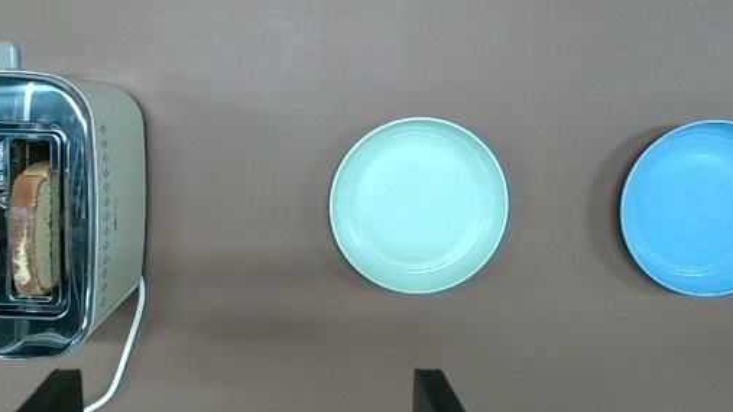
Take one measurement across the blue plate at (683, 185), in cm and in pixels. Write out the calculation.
Real size: about 18.7 cm
Edges: (681, 127), (681, 292)
Size in pixels = 292 - 127 = 165 px
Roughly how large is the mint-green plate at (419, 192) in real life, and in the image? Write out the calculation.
Real size: about 19.9 cm
Edges: (330, 205), (508, 205)
Size in pixels = 508 - 330 = 178 px
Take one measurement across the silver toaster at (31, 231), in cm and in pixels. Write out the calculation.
Real size: about 24.5 cm
Edges: (31, 71), (31, 357)
Size in pixels = 357 - 71 = 286 px
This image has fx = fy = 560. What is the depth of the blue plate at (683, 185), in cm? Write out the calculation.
Distance = focal length * real size / size in pixels = 560 * 18.7 / 165 = 63.5 cm
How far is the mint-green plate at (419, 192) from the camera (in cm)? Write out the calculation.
Distance = focal length * real size / size in pixels = 560 * 19.9 / 178 = 62.6 cm
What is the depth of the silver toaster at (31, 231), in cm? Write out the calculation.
Distance = focal length * real size / size in pixels = 560 * 24.5 / 286 = 48.0 cm
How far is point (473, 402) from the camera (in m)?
0.665
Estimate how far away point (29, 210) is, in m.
0.432
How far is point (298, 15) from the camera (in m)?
0.630
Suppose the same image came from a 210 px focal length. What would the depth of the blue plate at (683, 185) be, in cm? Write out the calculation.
Distance = focal length * real size / size in pixels = 210 * 18.7 / 165 = 23.8 cm
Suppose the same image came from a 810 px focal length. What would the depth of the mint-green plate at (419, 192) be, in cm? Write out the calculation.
Distance = focal length * real size / size in pixels = 810 * 19.9 / 178 = 90.6 cm
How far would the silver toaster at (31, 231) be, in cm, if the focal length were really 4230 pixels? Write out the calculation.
Distance = focal length * real size / size in pixels = 4230 * 24.5 / 286 = 362.4 cm
